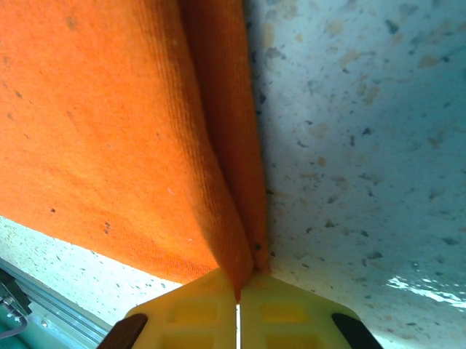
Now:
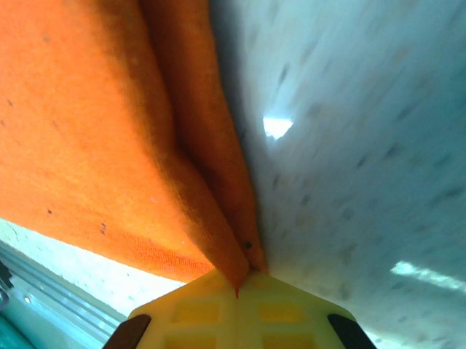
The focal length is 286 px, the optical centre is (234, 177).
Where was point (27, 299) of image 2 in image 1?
[44, 324]
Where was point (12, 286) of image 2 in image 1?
[30, 311]
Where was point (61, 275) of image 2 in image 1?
[76, 303]
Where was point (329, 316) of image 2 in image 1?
on the gripper
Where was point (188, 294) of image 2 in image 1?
on the gripper
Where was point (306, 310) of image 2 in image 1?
on the gripper
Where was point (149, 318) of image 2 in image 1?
on the gripper
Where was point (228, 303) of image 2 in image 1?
on the gripper
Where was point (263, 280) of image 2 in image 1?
on the gripper
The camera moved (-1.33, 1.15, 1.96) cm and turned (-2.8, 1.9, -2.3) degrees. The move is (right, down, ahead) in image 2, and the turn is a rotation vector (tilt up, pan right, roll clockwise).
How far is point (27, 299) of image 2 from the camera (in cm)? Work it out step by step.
In image 1: (44, 324)
Lens distortion: small
Corrected for the turn = (44, 324) rotated by (2.8, -1.9, 2.3) degrees = (29, 302)
Parallax in y = 302 - 299 = 3 px, too small to triangulate
Depth by eye ~ 34.8 cm
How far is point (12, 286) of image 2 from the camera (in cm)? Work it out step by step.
In image 1: (30, 311)
Lens distortion: small
Corrected for the turn = (30, 311) rotated by (2.8, -1.9, 2.3) degrees = (15, 289)
Parallax in x = 15 - 12 = 3 px, too small to triangulate
Depth by eye ~ 33.6 cm
